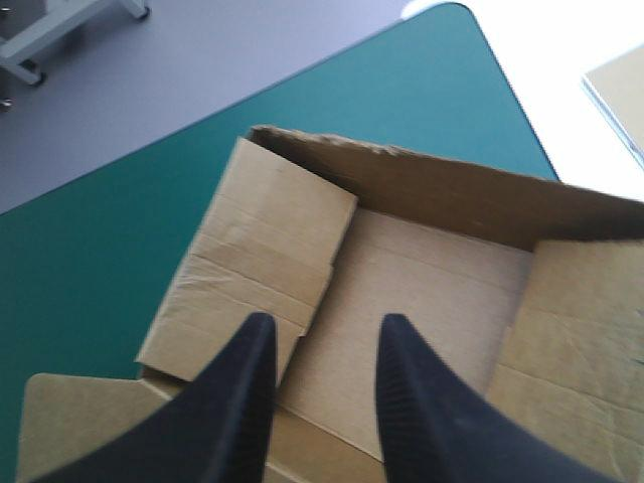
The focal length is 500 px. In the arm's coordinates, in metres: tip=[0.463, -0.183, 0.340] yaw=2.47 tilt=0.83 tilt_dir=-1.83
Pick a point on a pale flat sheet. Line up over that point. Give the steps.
Pale flat sheet: at (619, 96)
Where the gripper would land: (471, 398)
Error right in the picture ≈ 0.128 m
Error up in the picture ≈ 0.217 m
Picture right, in the arm's axes = (cos(yaw), sin(yaw)) = (cos(2.47), sin(2.47)) = (-0.783, 0.622)
Picture up, in the arm's axes = (-sin(yaw), cos(yaw)) = (-0.622, -0.783)
Move = error right × picture right + error up × picture up = 0.128 × (-0.783, 0.622) + 0.217 × (-0.622, -0.783) = (-0.235, -0.090) m
Target = tip + move = (0.463, -0.183) + (-0.235, -0.090) = (0.228, -0.273) m
Length of the move = √((-0.235)² + (-0.090)²) = 0.252 m
Lined up before moving (within 0.02 m)? 0.252 ≥ 0.02, so no
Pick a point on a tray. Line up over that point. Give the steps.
Tray: at (423, 281)
Where the gripper would land: (471, 398)
Error right in the picture ≈ -0.028 m
Error up in the picture ≈ 0.085 m
Picture right, in the arm's axes = (cos(yaw), sin(yaw)) = (cos(2.47), sin(2.47)) = (-0.783, 0.622)
Picture up, in the arm's axes = (-sin(yaw), cos(yaw)) = (-0.622, -0.783)
Move = error right × picture right + error up × picture up = -0.028 × (-0.783, 0.622) + 0.085 × (-0.622, -0.783) = (-0.031, -0.084) m
Target = tip + move = (0.463, -0.183) + (-0.031, -0.084) = (0.432, -0.267) m
Length of the move = √((-0.031)² + (-0.084)²) = 0.090 m
Lined up before moving (within 0.02 m)? 0.090 ≥ 0.02, so no
